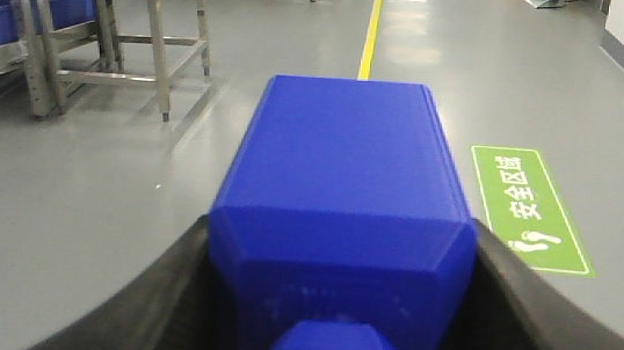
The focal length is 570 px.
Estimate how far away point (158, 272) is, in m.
0.089
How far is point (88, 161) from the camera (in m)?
2.132
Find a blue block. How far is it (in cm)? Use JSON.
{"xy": [340, 219], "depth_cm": 9.3}
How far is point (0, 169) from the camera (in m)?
2.064
